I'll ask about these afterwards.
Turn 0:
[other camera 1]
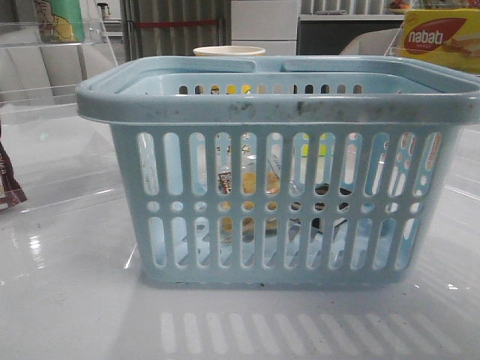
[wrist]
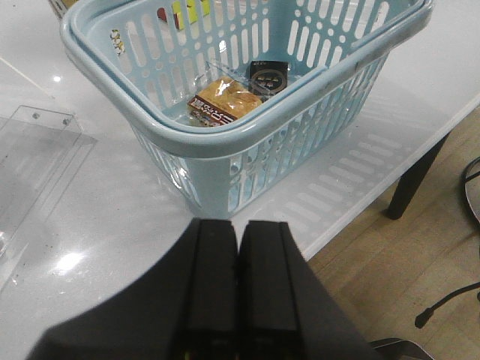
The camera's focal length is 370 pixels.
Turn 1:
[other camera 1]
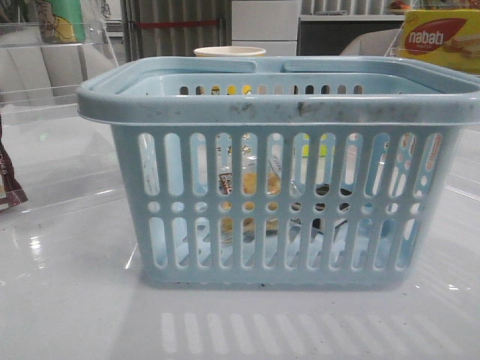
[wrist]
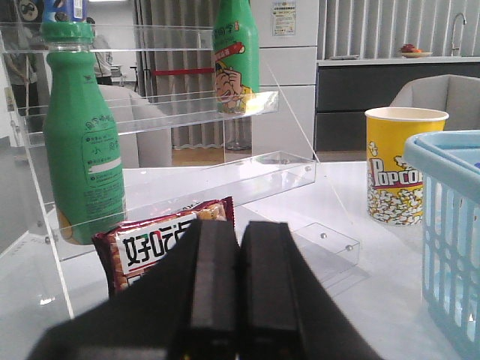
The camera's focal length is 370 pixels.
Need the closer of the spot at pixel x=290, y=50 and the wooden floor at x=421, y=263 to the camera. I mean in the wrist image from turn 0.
The spot at pixel x=290, y=50 is the nearer one.
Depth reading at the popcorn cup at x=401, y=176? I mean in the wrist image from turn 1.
Approximately 56.5 cm.
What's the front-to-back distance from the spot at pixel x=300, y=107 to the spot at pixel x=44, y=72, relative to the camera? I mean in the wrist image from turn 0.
29.0 cm behind.
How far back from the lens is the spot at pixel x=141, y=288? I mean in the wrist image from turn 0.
That's 7.7 cm.
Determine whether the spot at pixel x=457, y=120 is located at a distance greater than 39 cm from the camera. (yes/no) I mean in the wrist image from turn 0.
Yes
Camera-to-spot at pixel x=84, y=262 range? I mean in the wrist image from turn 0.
I'd estimate 39.0 cm.
